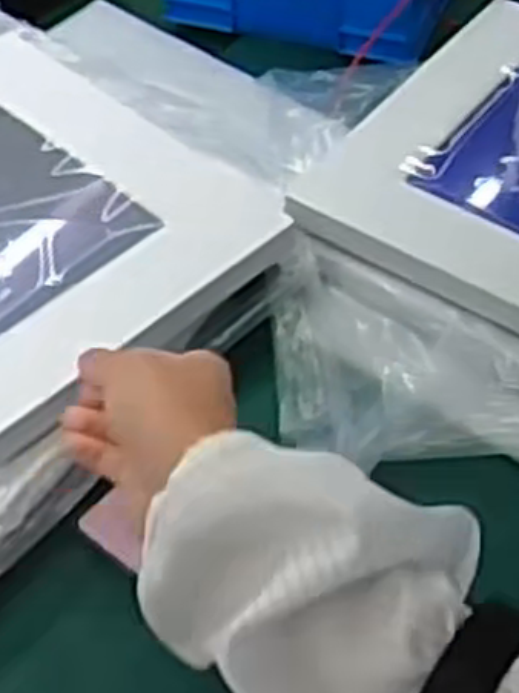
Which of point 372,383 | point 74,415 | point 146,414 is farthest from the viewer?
point 372,383

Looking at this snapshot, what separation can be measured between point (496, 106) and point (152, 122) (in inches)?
8.26

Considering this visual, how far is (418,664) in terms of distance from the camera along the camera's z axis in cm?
36.1

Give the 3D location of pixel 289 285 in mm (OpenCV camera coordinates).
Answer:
(17, -34, 639)

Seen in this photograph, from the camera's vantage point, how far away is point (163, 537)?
397 mm

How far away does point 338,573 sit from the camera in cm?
36.5

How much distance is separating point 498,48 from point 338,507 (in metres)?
0.44

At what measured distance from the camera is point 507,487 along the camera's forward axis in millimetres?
560

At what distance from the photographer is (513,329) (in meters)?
0.61

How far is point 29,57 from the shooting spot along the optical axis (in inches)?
28.81

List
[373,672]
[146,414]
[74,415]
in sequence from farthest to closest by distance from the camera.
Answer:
1. [74,415]
2. [146,414]
3. [373,672]

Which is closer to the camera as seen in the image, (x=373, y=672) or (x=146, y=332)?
(x=373, y=672)

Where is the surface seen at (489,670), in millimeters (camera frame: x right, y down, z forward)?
(72, 102, 352)

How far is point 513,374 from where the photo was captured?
599mm

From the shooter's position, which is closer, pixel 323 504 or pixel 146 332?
pixel 323 504

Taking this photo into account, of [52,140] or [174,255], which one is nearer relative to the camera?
[174,255]

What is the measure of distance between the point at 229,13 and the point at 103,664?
0.48 metres

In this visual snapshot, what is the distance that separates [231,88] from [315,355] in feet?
0.77

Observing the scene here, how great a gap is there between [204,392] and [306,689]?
12.5 cm

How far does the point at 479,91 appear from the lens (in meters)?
0.69

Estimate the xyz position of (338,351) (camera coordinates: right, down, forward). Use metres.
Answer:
(0.043, 0.003, 0.606)

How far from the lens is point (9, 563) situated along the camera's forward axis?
0.53m

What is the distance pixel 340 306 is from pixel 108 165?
0.16 metres
